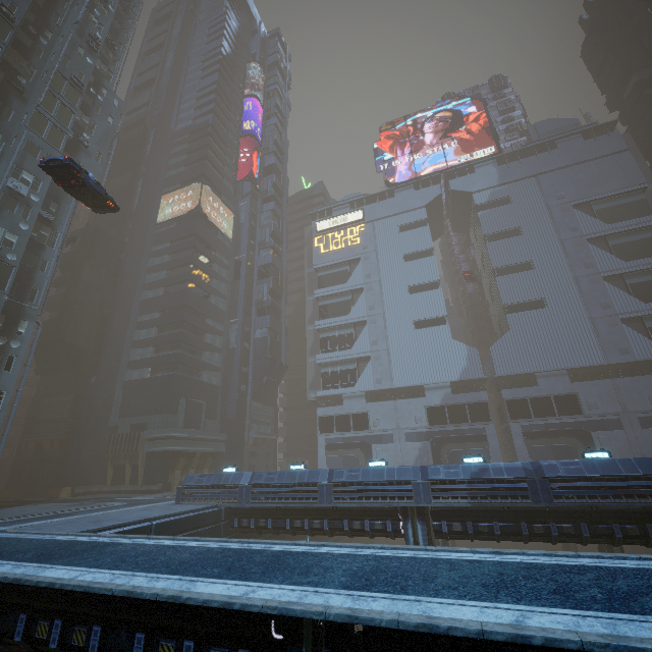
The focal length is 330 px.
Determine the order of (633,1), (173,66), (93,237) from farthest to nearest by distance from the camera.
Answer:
(173,66)
(633,1)
(93,237)

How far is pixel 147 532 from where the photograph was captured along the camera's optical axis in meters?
17.1

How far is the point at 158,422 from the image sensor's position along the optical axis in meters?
38.0

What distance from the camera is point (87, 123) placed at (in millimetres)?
35625

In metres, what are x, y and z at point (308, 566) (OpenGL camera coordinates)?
(-0.45, -6.05, -8.18)

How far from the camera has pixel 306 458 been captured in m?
62.6

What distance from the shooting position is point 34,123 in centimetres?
2900

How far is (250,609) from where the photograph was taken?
6066 mm

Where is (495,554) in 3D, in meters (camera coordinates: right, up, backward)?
(4.49, -6.06, -8.63)

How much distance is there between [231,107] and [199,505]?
72.5 m

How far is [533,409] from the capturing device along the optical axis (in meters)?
40.4

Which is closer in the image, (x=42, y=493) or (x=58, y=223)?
(x=58, y=223)

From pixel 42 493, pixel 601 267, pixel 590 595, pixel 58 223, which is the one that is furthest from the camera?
pixel 601 267

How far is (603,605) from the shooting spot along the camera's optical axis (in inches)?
215

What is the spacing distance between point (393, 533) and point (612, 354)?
37404 mm

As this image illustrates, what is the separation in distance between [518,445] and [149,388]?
4607 centimetres

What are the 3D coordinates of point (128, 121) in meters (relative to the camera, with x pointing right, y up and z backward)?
(-37.21, 38.55, -61.53)

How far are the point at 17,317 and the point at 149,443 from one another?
720 inches

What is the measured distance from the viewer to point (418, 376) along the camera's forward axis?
4647 cm

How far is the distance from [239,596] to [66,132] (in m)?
41.7

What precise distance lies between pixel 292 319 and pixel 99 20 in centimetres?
5357

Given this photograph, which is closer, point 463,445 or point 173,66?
point 463,445

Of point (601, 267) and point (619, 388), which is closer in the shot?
point (619, 388)
